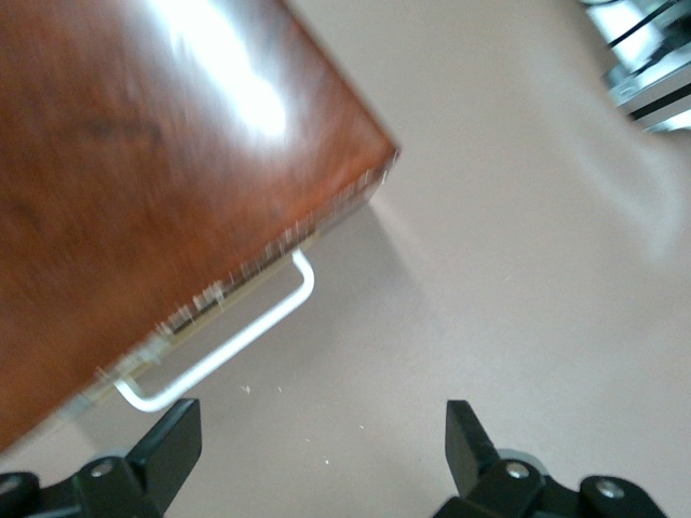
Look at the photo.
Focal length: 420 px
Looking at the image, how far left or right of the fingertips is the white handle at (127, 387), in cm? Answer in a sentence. The lateral shift required before the jaws line up with the white handle at (127, 387) is 15.2 cm to the left.
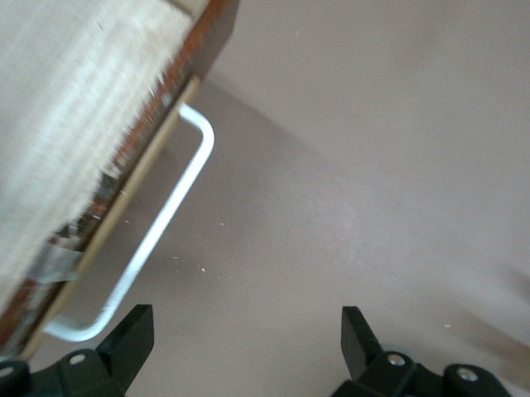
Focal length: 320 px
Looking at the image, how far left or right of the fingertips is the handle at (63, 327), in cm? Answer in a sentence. The lateral shift required before the jaws line up with the handle at (63, 327) is 10.8 cm to the left.
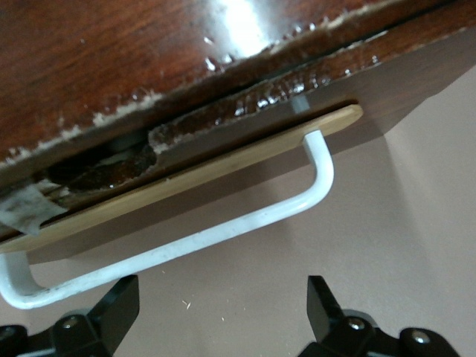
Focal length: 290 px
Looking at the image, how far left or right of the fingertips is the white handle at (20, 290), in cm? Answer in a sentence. The lateral shift required before the jaws line up with the white handle at (20, 290) is 9.2 cm to the left.
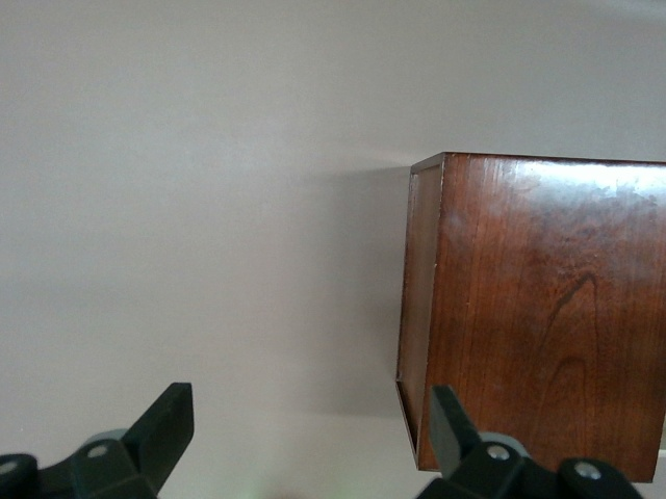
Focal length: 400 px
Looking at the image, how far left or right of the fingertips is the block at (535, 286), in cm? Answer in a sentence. The lateral shift required before the jaws line up with the block at (535, 286) is 21.3 cm to the right.
